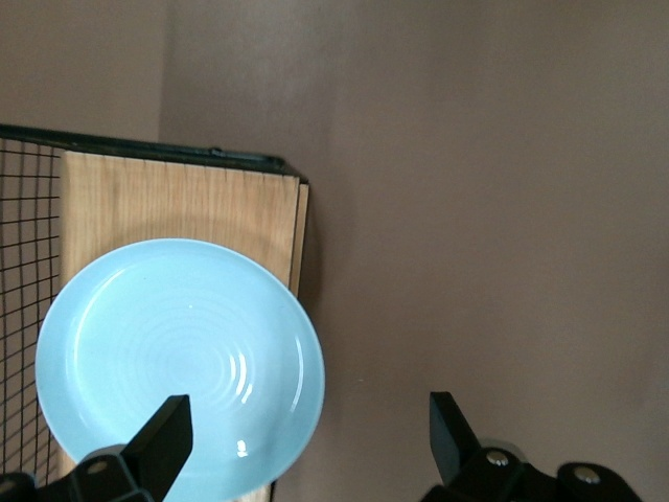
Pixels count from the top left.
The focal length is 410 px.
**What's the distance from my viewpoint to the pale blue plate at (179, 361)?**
266 mm

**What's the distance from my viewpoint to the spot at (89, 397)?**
264 mm

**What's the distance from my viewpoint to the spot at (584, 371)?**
466 mm

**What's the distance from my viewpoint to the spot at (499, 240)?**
437 mm

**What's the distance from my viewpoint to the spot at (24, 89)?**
397 mm

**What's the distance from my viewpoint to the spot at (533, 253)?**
441 mm

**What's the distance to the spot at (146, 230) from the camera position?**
258 mm

